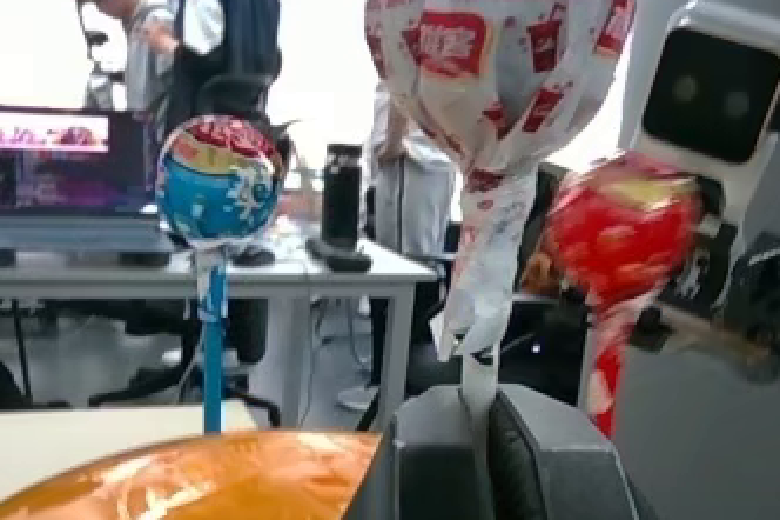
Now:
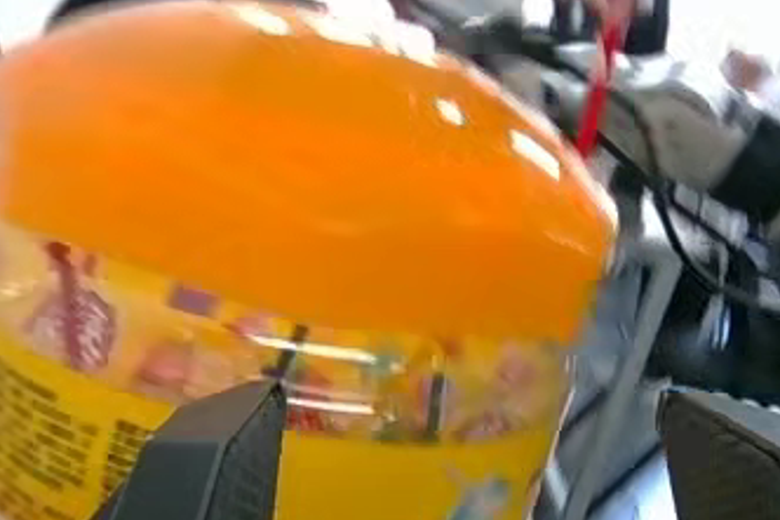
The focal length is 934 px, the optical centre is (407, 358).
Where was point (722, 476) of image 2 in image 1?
on the gripper
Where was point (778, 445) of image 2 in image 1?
on the gripper
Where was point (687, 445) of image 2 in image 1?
on the gripper
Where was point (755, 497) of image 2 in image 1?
on the gripper
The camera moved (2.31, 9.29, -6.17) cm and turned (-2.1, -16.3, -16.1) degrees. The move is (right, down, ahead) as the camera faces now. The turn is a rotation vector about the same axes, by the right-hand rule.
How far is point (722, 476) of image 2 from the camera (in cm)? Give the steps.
Match in image 1: it moves with the camera, so can't triangulate
Estimated depth ~ 8.7 cm
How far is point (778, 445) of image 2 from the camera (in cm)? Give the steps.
Match in image 1: it moves with the camera, so can't triangulate
Estimated depth ~ 7.8 cm
